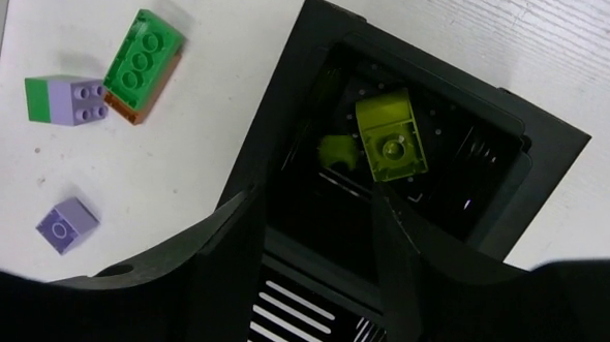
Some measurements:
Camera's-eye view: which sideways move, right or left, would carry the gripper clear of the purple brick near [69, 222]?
right
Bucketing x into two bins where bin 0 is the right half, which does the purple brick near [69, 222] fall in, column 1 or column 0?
column 1
